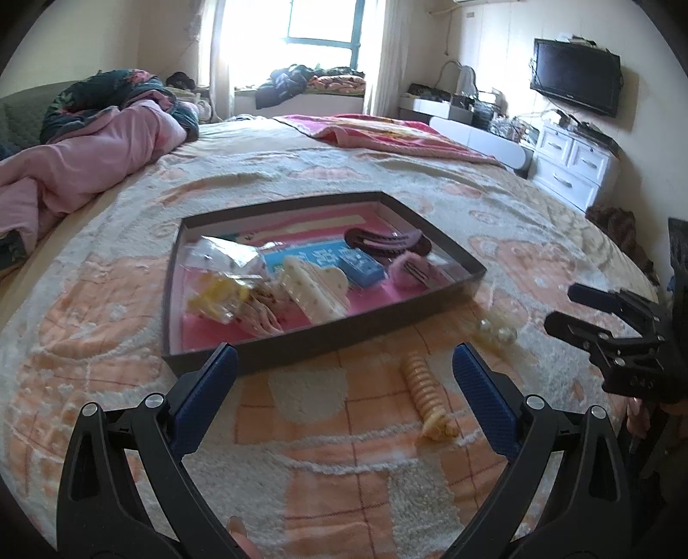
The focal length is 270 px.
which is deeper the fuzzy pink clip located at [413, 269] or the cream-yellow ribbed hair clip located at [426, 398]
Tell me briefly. The fuzzy pink clip is deeper.
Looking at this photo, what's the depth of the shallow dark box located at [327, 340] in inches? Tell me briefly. Roughly 7.5 inches from the viewpoint.
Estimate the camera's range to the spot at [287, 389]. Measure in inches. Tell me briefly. About 6.8 inches.
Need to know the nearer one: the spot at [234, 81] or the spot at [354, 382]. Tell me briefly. Going with the spot at [354, 382].
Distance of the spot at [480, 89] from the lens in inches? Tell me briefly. The depth is 72.4 inches.
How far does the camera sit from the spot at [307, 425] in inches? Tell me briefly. Close to 6.0 inches.
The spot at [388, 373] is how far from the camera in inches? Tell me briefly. The camera is 7.6 inches from the spot at [388, 373].
